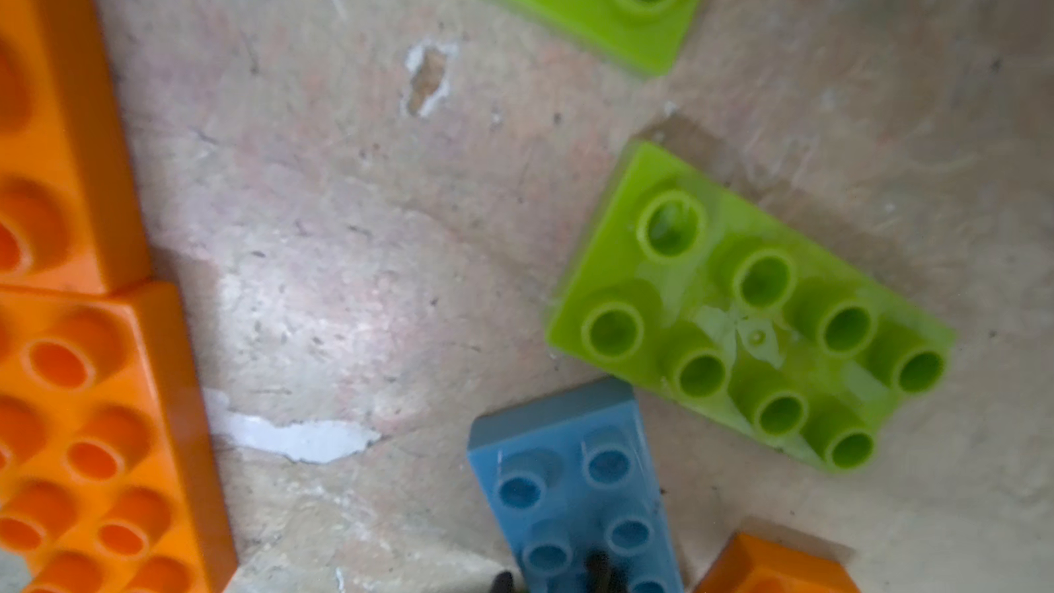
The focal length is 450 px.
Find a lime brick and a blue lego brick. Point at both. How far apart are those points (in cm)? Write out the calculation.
Lime brick: at (702, 301), depth ≈ 7.0 cm
Blue lego brick: at (556, 453), depth ≈ 8.1 cm
Difference in the image plane ≈ 3.3 cm
Depth difference = 8.1 − 7.0 = 1.1 cm
Total distance = √(difference in the image plane² + depth difference²) = √(3.3² + 1.1²) = 3.5 cm
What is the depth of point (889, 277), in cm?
8.1
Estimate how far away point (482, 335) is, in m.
0.081
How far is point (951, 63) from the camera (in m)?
0.067
